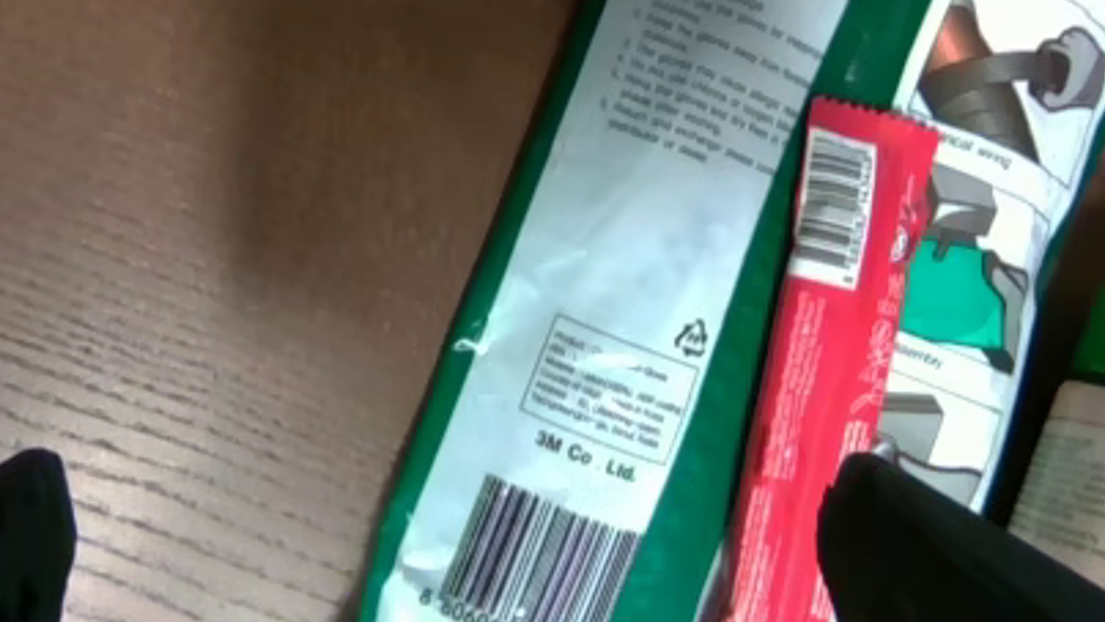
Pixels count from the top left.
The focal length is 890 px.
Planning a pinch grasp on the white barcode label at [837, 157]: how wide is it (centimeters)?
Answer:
1.5 cm
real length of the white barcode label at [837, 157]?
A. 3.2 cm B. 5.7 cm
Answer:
A.
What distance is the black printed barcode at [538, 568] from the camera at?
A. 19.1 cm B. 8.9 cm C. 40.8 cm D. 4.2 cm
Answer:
A.
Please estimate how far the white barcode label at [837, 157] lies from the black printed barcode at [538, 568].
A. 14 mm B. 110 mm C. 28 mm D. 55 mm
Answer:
B.
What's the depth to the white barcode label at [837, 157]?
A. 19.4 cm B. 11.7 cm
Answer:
A.
